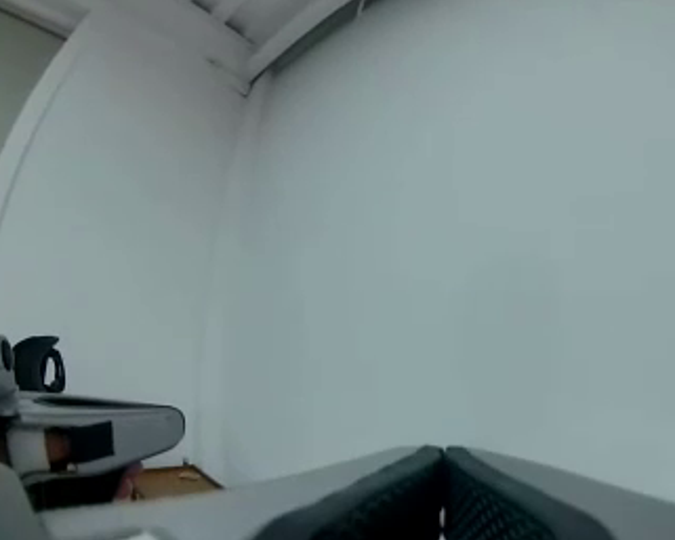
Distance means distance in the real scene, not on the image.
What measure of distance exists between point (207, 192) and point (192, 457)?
1.23 meters

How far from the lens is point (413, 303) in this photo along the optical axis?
648 millimetres

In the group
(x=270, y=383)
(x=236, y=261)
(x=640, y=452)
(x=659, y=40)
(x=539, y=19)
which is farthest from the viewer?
(x=236, y=261)

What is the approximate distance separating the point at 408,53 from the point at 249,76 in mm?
1272

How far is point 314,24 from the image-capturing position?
145.0 cm

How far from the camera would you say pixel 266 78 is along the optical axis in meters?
1.64

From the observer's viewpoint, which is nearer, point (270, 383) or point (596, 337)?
point (596, 337)

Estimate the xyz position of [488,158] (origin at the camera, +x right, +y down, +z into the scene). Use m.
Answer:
(0.307, -0.245, 0.607)

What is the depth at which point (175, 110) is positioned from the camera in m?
1.71

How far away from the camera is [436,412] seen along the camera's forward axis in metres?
0.55

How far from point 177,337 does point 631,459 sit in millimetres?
1665

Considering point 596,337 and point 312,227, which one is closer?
point 596,337

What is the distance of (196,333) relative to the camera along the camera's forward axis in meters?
1.49

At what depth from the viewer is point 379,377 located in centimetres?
66.4

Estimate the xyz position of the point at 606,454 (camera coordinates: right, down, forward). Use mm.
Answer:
(387, 286, 318)

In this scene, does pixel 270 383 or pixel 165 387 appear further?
pixel 165 387

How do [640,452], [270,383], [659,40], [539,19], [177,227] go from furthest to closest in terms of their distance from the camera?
[177,227] > [270,383] > [539,19] > [659,40] > [640,452]

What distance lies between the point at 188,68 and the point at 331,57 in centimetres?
106.9

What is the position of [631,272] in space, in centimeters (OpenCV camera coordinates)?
(45.2, -0.5, 35.9)

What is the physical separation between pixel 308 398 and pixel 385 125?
2.524 feet

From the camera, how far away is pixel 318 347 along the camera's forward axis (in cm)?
82.2

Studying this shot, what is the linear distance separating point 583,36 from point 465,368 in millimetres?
805

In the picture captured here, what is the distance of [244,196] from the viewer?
1365mm
